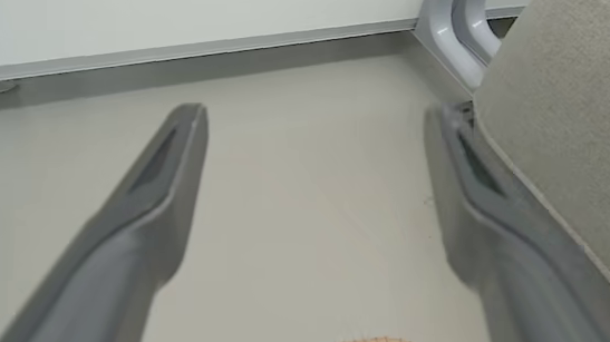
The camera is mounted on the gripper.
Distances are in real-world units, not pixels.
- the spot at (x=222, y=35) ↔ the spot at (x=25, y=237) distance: 31 centimetres
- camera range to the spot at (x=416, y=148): 71 centimetres
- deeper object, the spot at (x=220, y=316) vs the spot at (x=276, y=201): the spot at (x=276, y=201)
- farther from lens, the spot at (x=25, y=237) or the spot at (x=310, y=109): the spot at (x=310, y=109)
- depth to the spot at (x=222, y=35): 66 centimetres
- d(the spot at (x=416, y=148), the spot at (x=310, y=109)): 15 centimetres
